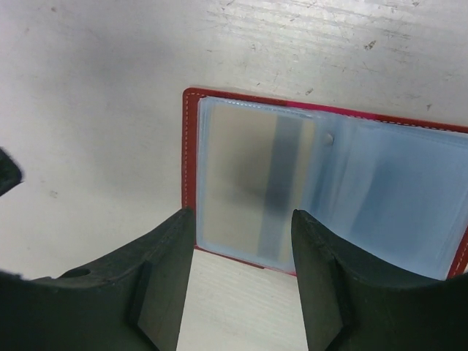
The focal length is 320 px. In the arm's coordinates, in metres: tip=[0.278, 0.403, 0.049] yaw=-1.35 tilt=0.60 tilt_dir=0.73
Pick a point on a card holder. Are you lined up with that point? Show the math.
Card holder: at (389, 180)
Where the gripper would land if lowered straight down: (263, 185)
Error right in the picture ≈ 0.065 m
Error up in the picture ≈ 0.013 m
Picture right, in the arm's axes = (cos(yaw), sin(yaw)) = (cos(-1.35), sin(-1.35)) = (0.219, -0.976)
Picture up, in the arm's axes = (-sin(yaw), cos(yaw)) = (0.976, 0.219)
Move = error right × picture right + error up × picture up = 0.065 × (0.219, -0.976) + 0.013 × (0.976, 0.219) = (0.027, -0.061) m
Target = tip + move = (0.278, 0.403) + (0.027, -0.061) = (0.305, 0.342) m
Distance to move = √(0.027² + (-0.061)²) = 0.067 m
Lined up (within 0.02 m)? 0.067 ≥ 0.02, so no
